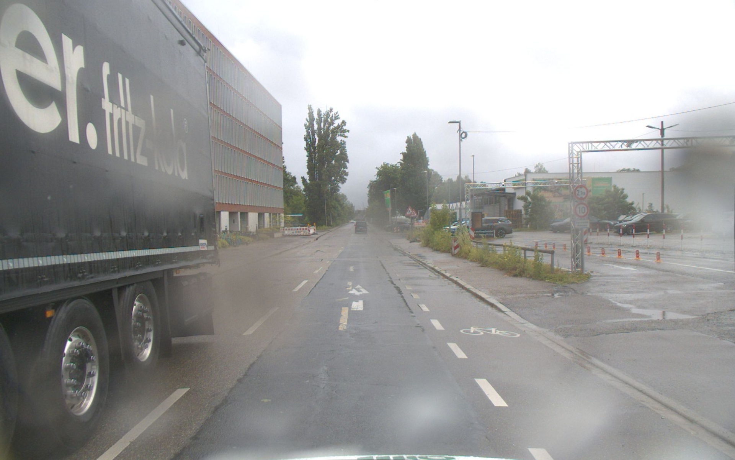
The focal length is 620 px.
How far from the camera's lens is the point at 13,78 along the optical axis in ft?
11.4

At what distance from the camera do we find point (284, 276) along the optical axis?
18032 millimetres

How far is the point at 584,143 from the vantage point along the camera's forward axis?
17097 mm

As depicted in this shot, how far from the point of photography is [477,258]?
24.8m

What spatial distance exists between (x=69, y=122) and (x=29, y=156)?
780 millimetres

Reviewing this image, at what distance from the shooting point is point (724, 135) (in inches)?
684

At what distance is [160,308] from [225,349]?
1.22 m

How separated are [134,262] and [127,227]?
55 centimetres

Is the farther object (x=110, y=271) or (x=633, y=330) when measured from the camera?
(x=633, y=330)

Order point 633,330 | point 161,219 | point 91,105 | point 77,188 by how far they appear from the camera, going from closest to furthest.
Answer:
point 77,188 < point 91,105 < point 161,219 < point 633,330

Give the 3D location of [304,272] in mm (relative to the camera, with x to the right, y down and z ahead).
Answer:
(-2170, 1388, 19425)

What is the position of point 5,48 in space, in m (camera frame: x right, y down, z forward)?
(-2.03, -0.93, 3.42)

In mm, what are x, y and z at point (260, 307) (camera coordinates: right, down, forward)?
(-2050, 1407, 11230)

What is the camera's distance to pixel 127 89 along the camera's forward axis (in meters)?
5.16

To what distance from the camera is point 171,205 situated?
19.9ft

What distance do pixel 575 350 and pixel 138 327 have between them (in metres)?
5.21

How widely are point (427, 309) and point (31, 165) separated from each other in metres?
8.61

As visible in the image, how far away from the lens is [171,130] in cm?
658

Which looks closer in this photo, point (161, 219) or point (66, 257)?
point (66, 257)

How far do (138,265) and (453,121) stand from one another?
2712 centimetres

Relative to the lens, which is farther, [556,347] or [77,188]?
[556,347]

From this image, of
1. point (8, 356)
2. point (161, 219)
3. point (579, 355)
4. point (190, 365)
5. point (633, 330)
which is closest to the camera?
point (8, 356)

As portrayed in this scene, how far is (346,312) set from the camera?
10.5 meters
